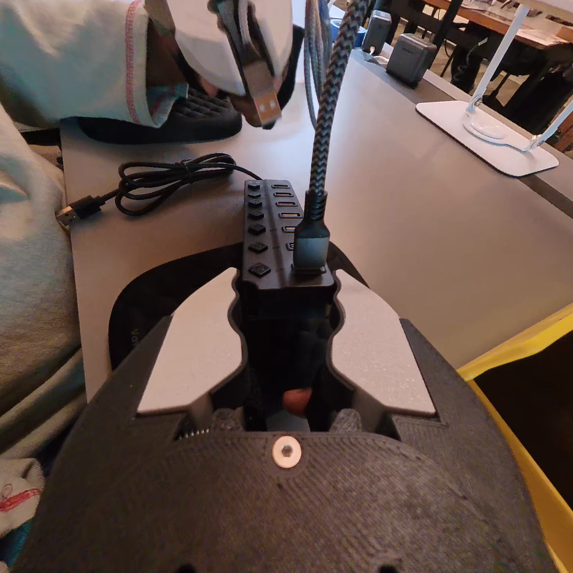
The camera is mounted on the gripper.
1. What distance separates the spot at pixel (320,27) from the camera, in centimeters? Tell me briefly.
Seen from the camera, the spot at pixel (320,27) lies at a depth of 10.8 cm.
2. What distance separates the spot at pixel (486,269) from the camera, in centimeters? Tell me briefly.
Seen from the camera, the spot at pixel (486,269) lies at a depth of 25.0 cm.
3. What distance separates the spot at pixel (402,101) from the camera, in centimeters? Tell me briefly.
Seen from the camera, the spot at pixel (402,101) lies at a depth of 45.8 cm.
4. What distance separates the spot at pixel (469,232) from the camera, in centimeters? Tell me briefly.
Seen from the camera, the spot at pixel (469,232) lies at a depth of 27.8 cm.
